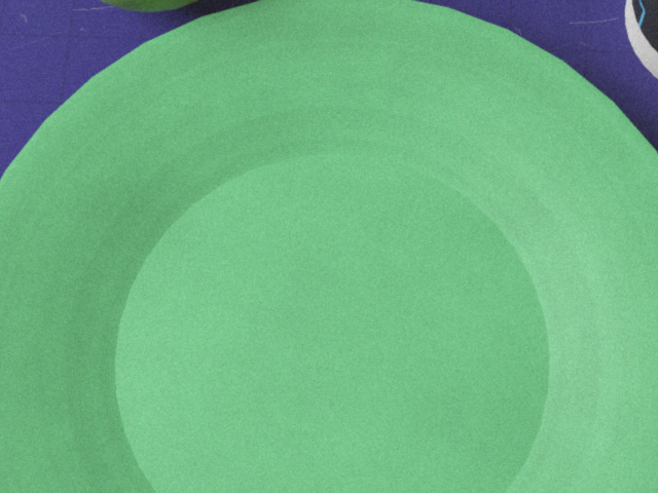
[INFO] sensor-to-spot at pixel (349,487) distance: 424mm
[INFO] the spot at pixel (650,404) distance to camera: 416mm
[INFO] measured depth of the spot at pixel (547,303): 439mm
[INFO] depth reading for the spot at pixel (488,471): 423mm
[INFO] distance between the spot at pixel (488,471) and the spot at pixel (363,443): 41mm
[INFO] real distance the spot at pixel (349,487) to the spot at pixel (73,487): 88mm
